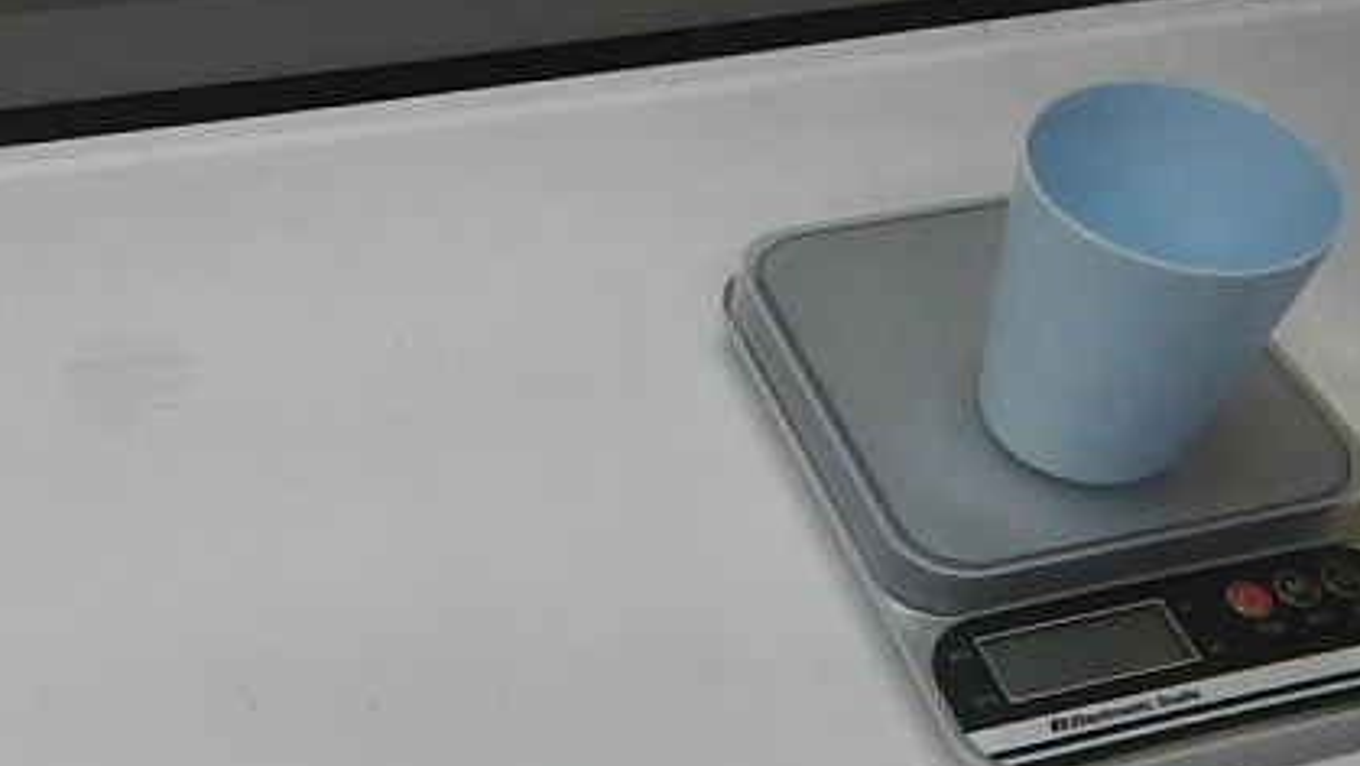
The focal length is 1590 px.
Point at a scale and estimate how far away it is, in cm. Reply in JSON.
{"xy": [1095, 634], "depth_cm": 41.9}
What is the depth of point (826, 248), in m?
0.49
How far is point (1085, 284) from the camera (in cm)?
37.6
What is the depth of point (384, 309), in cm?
52.7
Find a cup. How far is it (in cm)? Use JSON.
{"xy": [1173, 219], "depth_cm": 42.0}
